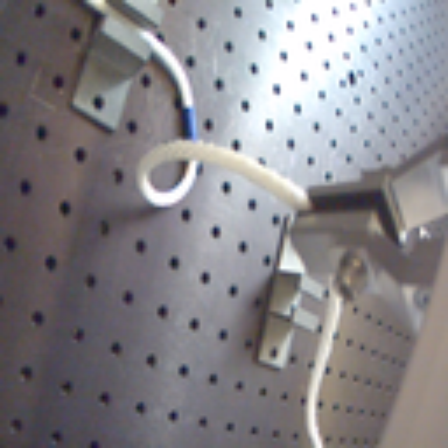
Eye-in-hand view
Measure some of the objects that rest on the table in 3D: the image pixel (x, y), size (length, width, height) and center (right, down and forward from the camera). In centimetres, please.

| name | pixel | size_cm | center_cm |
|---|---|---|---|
| gray metal bracket | [285, 316] | [7.7, 3.7, 2.9] | [5.5, 4.7, 27.4] |

